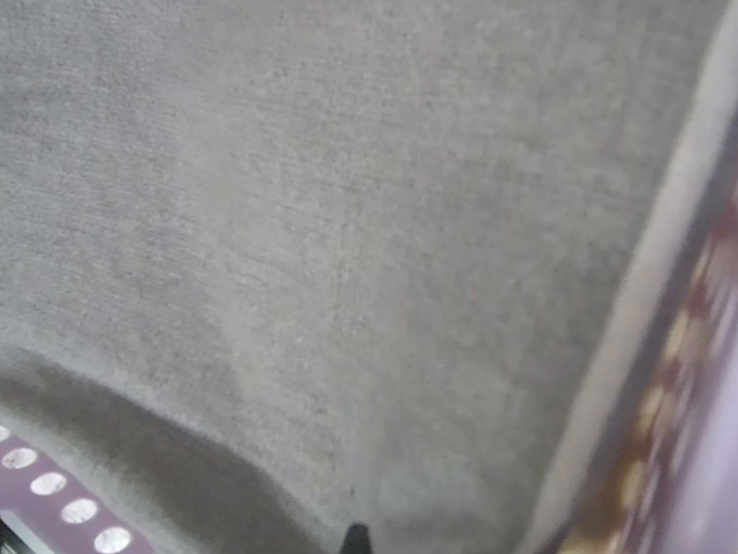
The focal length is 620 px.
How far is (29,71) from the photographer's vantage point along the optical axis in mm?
140

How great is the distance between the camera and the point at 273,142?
103 millimetres

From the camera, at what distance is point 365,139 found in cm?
9.0

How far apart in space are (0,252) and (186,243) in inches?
2.56

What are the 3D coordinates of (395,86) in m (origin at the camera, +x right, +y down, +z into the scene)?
(0.004, -0.025, 0.086)

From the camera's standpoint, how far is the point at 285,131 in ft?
0.330

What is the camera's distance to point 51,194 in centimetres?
14.2

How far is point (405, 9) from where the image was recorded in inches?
3.25

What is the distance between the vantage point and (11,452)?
0.185 m

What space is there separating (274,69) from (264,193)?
19mm

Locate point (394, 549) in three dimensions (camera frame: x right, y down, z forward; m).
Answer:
(0.004, 0.037, 0.098)

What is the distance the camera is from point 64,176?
139 millimetres

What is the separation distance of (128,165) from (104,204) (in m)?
0.011

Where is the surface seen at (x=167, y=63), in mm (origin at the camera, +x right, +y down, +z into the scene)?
(-38, -38, 117)

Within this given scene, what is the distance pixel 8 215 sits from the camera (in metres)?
0.152
